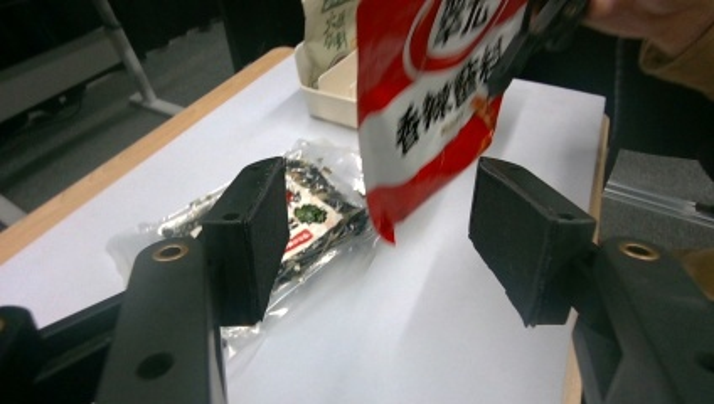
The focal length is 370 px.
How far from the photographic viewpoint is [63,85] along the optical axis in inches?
59.12

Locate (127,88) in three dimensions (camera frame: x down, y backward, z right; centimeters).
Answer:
(-62.2, -197.7, -125.3)

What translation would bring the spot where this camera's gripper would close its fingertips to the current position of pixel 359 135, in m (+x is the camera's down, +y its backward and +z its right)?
(-0.029, -0.079, -0.003)

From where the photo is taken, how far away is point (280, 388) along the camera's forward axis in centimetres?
27.1

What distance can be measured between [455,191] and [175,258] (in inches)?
14.33

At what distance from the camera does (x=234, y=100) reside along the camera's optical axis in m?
0.563

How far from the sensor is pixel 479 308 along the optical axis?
0.309m

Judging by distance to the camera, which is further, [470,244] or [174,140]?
[174,140]

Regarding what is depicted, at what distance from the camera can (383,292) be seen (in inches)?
12.75

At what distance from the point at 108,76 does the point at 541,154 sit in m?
2.418

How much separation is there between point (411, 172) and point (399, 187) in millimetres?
12

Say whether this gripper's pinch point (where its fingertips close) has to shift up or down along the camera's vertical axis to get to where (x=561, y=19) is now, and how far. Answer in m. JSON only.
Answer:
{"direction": "up", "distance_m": 0.118}

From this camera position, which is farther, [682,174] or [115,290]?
[682,174]

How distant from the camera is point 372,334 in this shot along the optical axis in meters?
0.298

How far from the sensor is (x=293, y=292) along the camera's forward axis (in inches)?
12.40

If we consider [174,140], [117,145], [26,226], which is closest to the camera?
[26,226]

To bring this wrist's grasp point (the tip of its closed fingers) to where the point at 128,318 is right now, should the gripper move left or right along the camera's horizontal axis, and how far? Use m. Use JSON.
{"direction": "left", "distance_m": 0.040}

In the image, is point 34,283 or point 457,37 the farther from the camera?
point 34,283

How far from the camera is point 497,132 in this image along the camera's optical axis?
47.6cm

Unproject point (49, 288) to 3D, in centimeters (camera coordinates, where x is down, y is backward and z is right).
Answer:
(8.1, -34.0, -28.8)

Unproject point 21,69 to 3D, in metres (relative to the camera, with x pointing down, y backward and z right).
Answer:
(-0.501, -1.372, -1.268)

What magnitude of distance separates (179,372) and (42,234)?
462 millimetres

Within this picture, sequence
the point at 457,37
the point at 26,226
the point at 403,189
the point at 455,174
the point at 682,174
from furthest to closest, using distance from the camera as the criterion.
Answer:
the point at 682,174, the point at 26,226, the point at 455,174, the point at 403,189, the point at 457,37

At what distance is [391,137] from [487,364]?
19.5 cm

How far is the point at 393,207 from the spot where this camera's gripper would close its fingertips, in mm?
137

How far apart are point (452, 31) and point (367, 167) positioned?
0.279ft

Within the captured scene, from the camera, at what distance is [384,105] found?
0.607 ft
